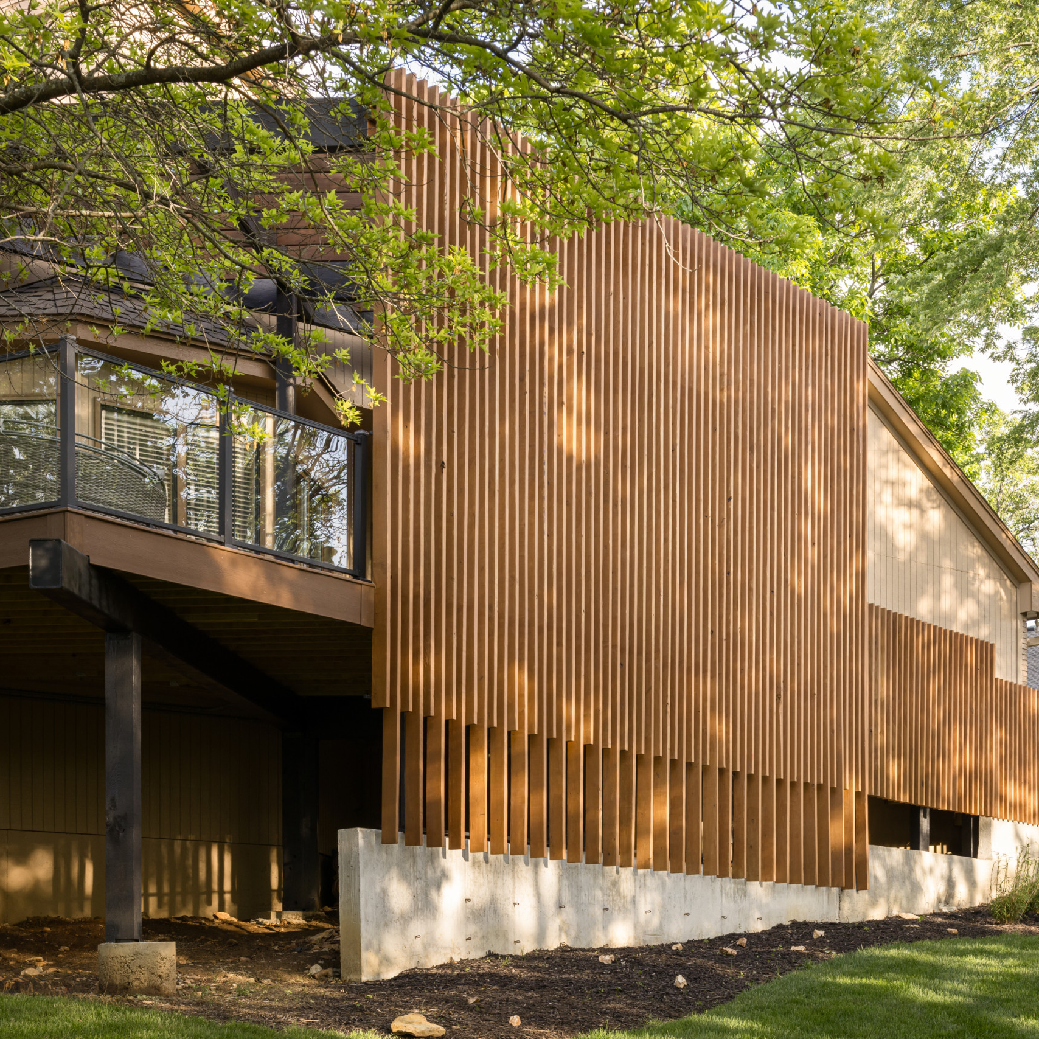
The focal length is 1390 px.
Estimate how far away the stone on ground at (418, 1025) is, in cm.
807.0
